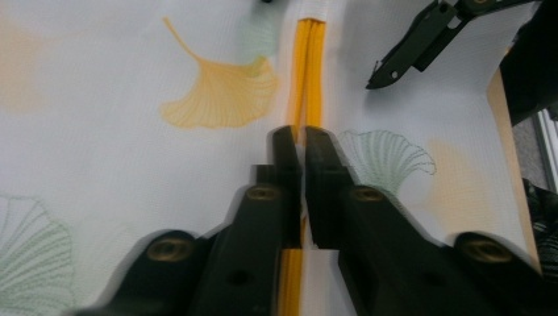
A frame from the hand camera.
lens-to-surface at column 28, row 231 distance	0.094 m
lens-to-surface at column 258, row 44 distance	0.131 m
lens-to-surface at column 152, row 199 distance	0.102 m
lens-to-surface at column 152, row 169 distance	0.105 m
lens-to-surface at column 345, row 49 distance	0.133 m
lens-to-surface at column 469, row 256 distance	0.057 m
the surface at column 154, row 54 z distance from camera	0.121 m
